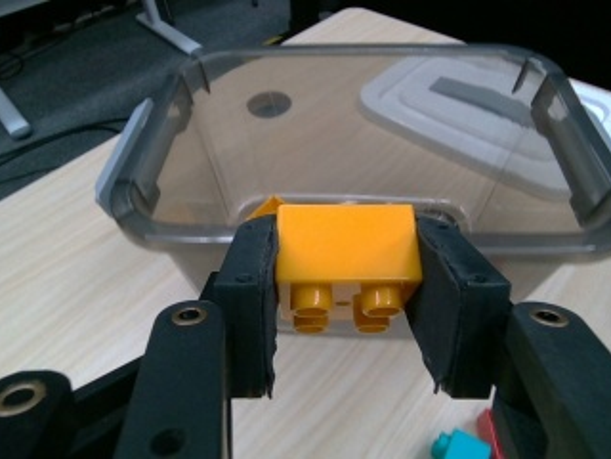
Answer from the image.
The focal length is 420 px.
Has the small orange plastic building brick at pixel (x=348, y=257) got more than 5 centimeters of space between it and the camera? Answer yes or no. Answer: Yes.
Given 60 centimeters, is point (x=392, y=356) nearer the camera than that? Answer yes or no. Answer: Yes.
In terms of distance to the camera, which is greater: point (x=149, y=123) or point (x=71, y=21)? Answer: Probably point (x=71, y=21).
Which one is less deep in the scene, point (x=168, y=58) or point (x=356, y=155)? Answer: Going with point (x=356, y=155).
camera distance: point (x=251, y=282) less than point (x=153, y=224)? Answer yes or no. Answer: Yes.
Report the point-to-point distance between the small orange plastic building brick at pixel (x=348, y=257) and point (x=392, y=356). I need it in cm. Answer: roughly 20 centimeters
